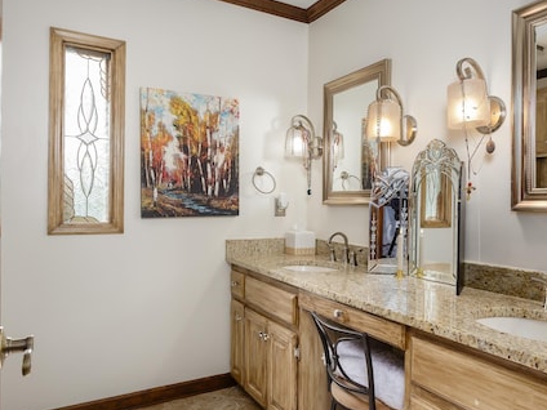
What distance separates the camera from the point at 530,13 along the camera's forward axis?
1778 mm

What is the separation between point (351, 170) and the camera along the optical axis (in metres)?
2.90

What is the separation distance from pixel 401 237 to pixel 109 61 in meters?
2.05

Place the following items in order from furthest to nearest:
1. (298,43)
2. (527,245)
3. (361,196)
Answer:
(298,43), (361,196), (527,245)

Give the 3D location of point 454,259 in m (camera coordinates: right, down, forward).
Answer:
(0.82, 0.25, 1.98)

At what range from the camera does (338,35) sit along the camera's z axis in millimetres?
3075

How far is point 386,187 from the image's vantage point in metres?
2.44

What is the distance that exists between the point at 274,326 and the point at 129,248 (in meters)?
1.05

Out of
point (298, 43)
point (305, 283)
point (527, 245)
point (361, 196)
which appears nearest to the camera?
point (527, 245)

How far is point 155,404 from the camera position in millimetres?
2874

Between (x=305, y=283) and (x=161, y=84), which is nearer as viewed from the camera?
(x=305, y=283)

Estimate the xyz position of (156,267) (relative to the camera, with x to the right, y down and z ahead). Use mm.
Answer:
(-738, 401, 2930)

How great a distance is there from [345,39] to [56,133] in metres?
1.88

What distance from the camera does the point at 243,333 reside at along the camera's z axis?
9.54ft

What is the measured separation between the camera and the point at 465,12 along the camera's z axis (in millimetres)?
2107

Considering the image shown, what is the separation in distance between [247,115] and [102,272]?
1.40 metres

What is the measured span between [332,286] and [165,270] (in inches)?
52.1

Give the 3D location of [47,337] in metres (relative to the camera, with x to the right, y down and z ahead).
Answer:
(-1.28, 0.75, 2.64)

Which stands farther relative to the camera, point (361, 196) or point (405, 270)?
point (361, 196)

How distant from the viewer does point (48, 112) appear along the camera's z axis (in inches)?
104

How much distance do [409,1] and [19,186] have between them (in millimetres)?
2365

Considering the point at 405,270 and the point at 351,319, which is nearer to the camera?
the point at 351,319

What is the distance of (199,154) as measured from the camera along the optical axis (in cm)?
302
